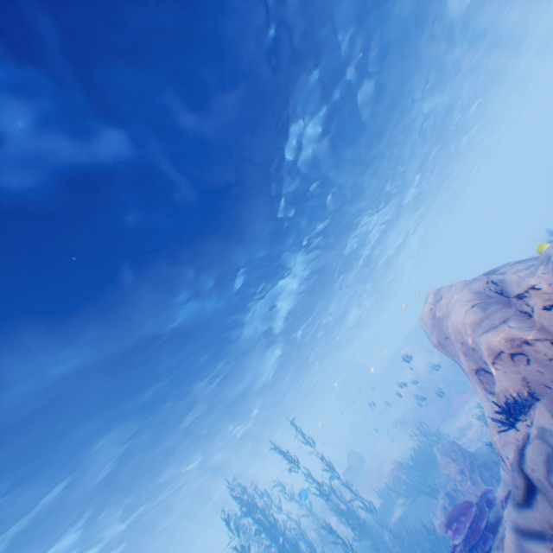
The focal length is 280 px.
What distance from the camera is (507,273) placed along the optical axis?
6.86 meters

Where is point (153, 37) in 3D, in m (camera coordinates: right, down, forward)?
(-2.71, -5.25, 6.08)

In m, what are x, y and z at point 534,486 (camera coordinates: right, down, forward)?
(2.99, 2.44, 3.21)

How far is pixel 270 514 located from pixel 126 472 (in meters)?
8.88

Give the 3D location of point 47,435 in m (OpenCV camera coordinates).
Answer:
(-8.08, 5.62, 9.74)

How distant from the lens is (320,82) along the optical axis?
1041cm

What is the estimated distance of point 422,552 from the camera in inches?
455

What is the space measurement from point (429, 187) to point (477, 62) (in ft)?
37.3

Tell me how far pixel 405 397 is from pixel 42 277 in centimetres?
3509

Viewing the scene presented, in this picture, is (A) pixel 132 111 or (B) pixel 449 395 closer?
(A) pixel 132 111

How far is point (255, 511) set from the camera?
14.2 meters

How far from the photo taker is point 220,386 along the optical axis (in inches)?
711

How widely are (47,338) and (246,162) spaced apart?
8.21 m

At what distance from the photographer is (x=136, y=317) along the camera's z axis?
32.3 ft

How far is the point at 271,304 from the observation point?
17.2 m

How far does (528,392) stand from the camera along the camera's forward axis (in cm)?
512

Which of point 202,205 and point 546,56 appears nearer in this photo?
point 202,205

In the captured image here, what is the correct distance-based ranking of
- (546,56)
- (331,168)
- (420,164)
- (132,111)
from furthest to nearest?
(546,56), (420,164), (331,168), (132,111)

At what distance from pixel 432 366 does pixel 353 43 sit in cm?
1554

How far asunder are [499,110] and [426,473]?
4342 centimetres

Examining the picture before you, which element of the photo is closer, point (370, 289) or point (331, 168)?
point (331, 168)

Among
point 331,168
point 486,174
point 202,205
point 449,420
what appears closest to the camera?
point 202,205

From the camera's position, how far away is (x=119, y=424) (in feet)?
40.7
